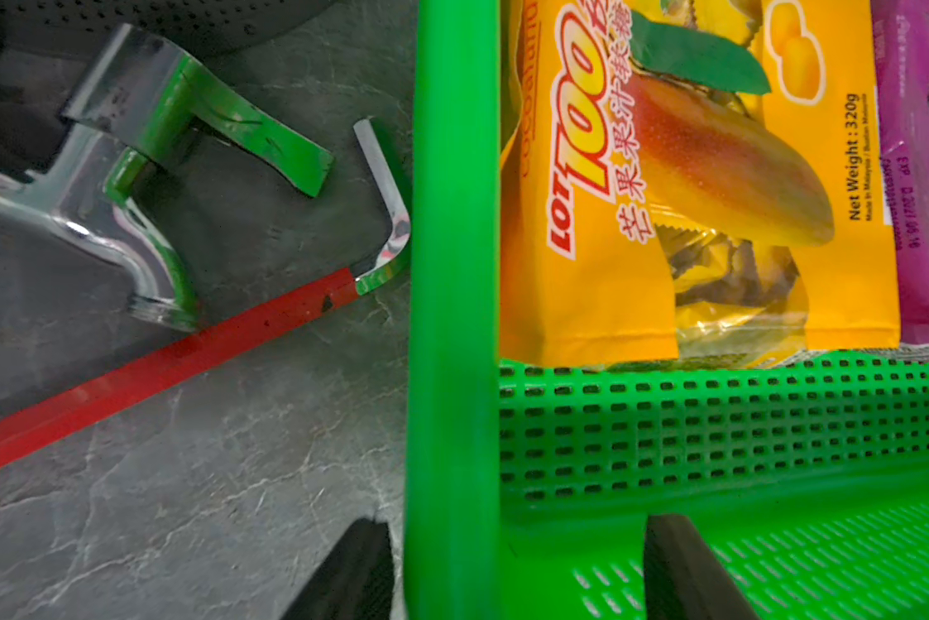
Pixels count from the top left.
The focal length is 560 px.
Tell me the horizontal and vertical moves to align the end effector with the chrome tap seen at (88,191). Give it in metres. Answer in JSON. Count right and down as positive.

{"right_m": -0.108, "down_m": -0.034}

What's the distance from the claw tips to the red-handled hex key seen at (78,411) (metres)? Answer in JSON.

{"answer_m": 0.121}

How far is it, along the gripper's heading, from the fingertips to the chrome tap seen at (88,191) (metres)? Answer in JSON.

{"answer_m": 0.070}

